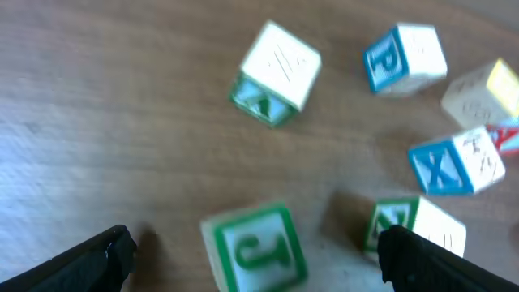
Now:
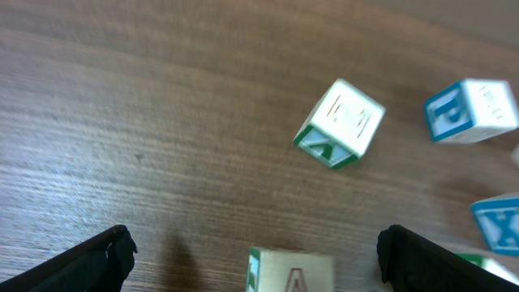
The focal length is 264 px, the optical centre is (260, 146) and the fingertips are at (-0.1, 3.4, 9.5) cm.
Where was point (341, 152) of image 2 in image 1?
[280, 107]
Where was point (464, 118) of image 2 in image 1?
[399, 65]
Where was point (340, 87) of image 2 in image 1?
[273, 29]
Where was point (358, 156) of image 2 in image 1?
[297, 110]
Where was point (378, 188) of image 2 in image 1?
[320, 143]
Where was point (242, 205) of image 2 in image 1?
[177, 173]
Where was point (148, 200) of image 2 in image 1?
[52, 178]
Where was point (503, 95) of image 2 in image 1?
[432, 40]
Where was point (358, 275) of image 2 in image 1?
[306, 233]
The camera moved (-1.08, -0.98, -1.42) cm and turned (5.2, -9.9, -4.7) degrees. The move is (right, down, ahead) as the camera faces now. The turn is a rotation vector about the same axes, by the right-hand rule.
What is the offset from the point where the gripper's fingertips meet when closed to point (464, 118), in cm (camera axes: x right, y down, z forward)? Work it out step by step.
In image 1: (399, 65)
Lens distortion: small
Corrected for the turn = (399, 65) rotated by (-5.2, 9.9, 4.7) degrees = (466, 97)
Shift in y = 97 - 118 = -21 px
Pixels from centre = 97 - 146 = -49 px
Depth = (focal length * move down - pixels from centre * move ahead) / shift = (264 * (-0.98) - (-49) * (-1.42)) / (-21) = (-258.72 - 69.58) / (-21) = -328.3 / (-21) = 15.6 cm
Right of the camera ≈ 12.2 cm
Down from the camera ≈ -1.7 cm
Offset = (right, down, depth) - fingertips = (12.2, -1.7, 15.6) - (-0.1, 3.4, 9.5) = (12.3, -5.1, 6.1) cm
If I closed now, would that point be between the fingertips? no
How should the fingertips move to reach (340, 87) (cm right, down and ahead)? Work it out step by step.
In image 1: (273, 29)
Lens distortion: small
Corrected for the turn = (273, 29) rotated by (-5.2, 9.9, 4.7) degrees = (327, 57)
Shift in y = 57 - 87 = -30 px
Pixels from centre = 57 - 146 = -89 px
Depth = (focal length * move down - pixels from centre * move ahead) / shift = (264 * (-0.98) - (-89) * (-1.42)) / (-30) = (-258.72 - 126.38) / (-30) = -385.1 / (-30) = 12.8 cm
Right of the camera = (x - centre x) * depth / focal length = (340 - 260) * 12.8 / 264 = 3.9 cm
Down from the camera = (y - centre y) * depth / focal length = (87 - 146) * 12.8 / 264 = -2.9 cm
Offset = (right, down, depth) - fingertips = (3.9, -2.9, 12.8) - (-0.1, 3.4, 9.5) = (4.0, -6.3, 3.3) cm
If I closed now, would that point be between the fingertips? no
